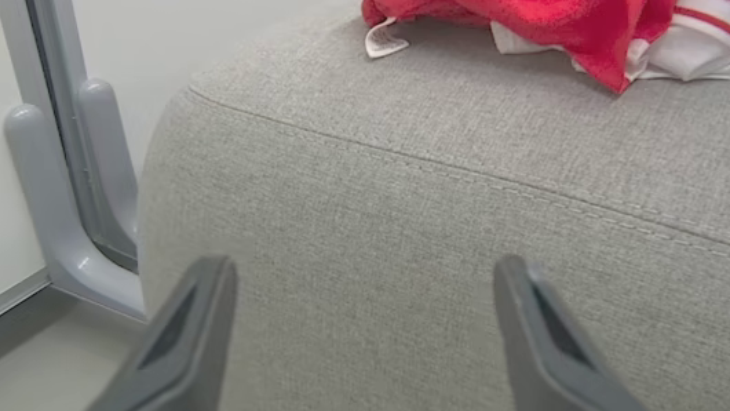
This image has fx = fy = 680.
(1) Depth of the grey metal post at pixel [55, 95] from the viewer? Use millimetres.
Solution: 653
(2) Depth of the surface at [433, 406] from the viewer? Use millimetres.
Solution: 318
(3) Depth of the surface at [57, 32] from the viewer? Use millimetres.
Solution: 630
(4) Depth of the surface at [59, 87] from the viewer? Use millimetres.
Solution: 652
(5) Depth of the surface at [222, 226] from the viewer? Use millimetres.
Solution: 364
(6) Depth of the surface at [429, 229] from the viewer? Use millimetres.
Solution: 294
